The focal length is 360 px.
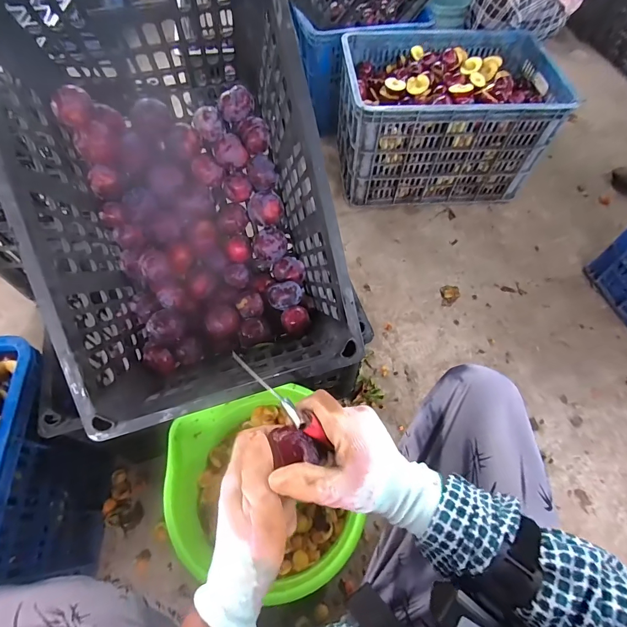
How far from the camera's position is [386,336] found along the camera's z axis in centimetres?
89.2

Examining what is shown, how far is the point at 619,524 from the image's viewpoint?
0.693 m

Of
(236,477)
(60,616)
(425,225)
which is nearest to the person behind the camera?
(236,477)

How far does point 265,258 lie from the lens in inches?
25.44

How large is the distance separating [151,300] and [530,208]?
1.088 meters

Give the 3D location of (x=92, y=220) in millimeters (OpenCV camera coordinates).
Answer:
(-337, -143, 557)

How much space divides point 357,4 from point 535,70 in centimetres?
52.8

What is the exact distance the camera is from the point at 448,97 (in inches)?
33.74

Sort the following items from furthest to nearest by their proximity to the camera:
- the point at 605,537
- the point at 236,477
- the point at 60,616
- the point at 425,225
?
the point at 425,225
the point at 605,537
the point at 60,616
the point at 236,477

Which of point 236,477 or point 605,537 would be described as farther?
point 605,537

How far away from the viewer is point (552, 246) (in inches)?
40.65

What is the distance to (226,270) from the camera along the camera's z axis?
628 mm

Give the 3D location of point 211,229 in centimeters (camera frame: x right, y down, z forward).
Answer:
(-17.1, -14.2, 61.4)

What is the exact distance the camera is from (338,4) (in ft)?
3.380

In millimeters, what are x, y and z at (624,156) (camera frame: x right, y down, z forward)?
(1073, -541, 1257)

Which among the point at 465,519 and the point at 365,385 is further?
the point at 365,385

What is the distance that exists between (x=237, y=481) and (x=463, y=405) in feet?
0.926

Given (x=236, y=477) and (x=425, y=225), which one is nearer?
(x=236, y=477)

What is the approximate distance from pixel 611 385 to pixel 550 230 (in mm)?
466

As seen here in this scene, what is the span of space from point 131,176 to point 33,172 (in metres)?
0.181

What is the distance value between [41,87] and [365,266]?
0.737 m

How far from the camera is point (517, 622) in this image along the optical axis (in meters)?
0.294

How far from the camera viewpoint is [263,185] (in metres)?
0.624
